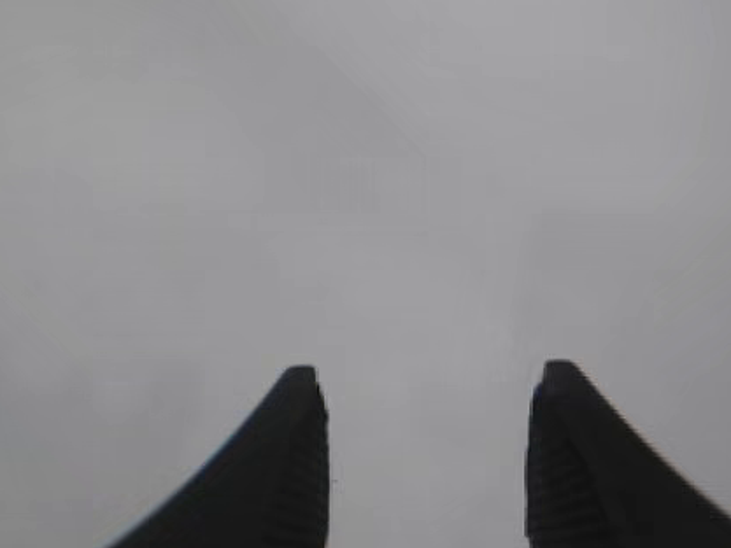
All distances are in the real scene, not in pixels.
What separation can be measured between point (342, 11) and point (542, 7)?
0.074m

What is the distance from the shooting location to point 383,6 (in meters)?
0.303

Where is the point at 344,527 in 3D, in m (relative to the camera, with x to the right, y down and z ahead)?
(-0.008, 0.097, 0.341)

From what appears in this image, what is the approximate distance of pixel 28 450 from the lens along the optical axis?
32.1 cm

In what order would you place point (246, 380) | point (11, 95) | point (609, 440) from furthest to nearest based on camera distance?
point (246, 380), point (11, 95), point (609, 440)

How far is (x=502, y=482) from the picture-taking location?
345 mm

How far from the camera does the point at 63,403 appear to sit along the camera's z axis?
319 mm

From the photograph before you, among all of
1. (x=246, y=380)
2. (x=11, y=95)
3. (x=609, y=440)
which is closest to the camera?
(x=609, y=440)

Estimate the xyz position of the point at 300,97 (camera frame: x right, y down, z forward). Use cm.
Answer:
(-2.3, -6.3, 30.7)

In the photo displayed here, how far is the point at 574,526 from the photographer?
0.094m

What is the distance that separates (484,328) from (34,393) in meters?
0.163

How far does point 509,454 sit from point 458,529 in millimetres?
36

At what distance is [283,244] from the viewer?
12.46 inches

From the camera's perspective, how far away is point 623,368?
0.341 metres

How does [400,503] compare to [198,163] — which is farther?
[400,503]

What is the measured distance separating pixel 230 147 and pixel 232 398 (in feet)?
0.302

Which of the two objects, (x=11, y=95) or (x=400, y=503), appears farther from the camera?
(x=400, y=503)

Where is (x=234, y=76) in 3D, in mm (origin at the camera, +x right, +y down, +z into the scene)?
(-46, -70, 303)

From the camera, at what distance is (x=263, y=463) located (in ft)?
0.301

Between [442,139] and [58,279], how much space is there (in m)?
0.144

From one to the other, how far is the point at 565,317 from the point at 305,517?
24.8 cm

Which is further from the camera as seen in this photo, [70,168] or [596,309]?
[596,309]

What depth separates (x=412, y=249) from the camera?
32.2 centimetres
